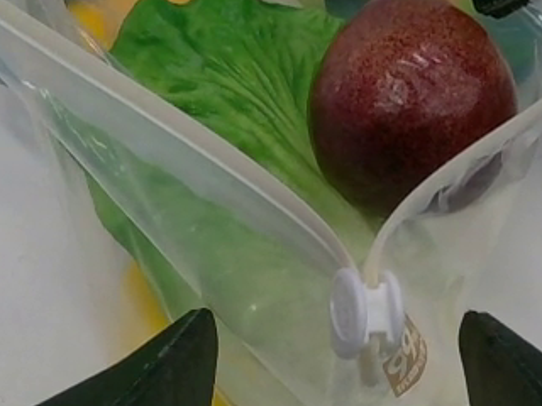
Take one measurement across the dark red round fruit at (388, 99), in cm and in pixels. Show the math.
Physical span: about 5.8 cm
Edges: (317, 156), (482, 27)
Span in the image = sqrt((482 - 317)^2 + (156 - 27)^2) = 209 px
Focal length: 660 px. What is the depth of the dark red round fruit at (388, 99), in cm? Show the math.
Depth = focal length * physical span / span in the image = 660 * 5.8 / 209 = 18.3 cm
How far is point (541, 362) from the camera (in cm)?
11.5
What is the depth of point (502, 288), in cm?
33.9
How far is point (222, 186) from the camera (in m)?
0.12
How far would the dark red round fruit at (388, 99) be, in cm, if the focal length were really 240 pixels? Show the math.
Depth = focal length * physical span / span in the image = 240 * 5.8 / 209 = 6.7 cm
